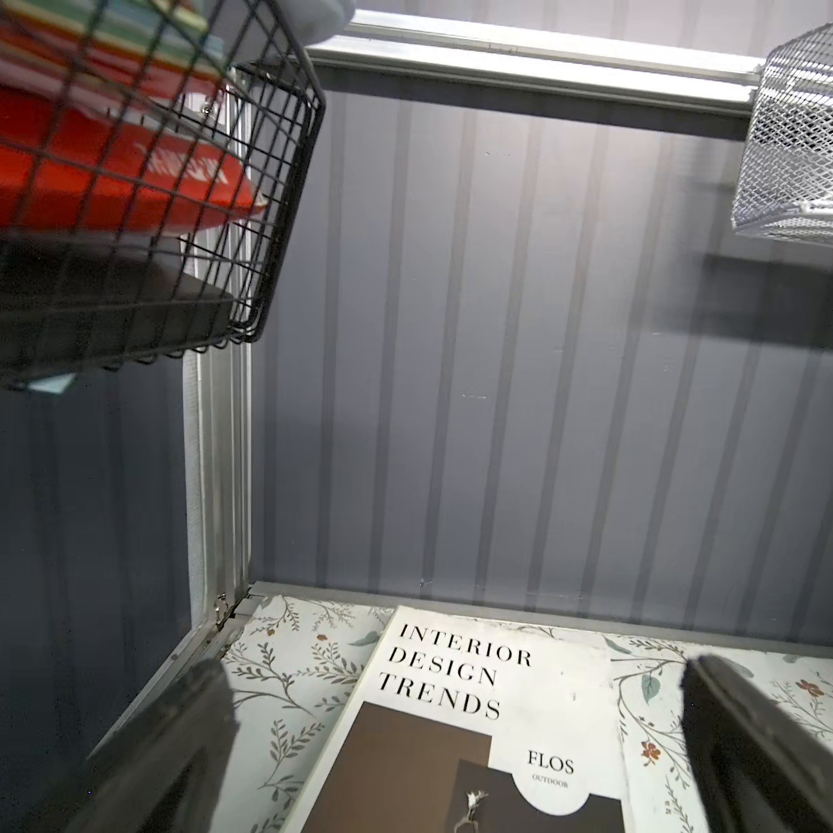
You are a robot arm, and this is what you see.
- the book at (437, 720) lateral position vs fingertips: left by 0.9 centimeters
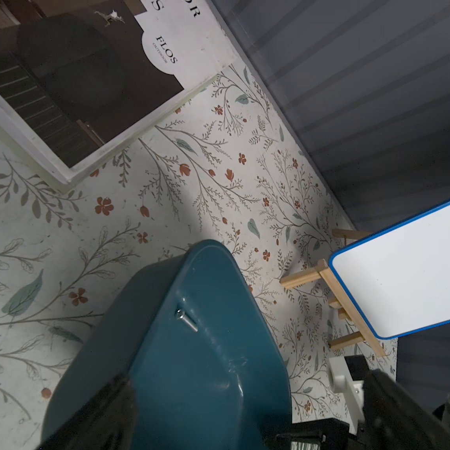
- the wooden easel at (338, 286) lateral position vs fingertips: right by 13.1 centimeters
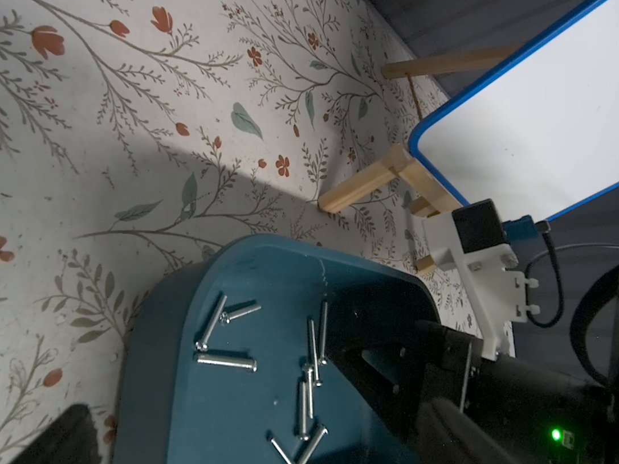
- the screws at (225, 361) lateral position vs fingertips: left by 1.6 centimeters
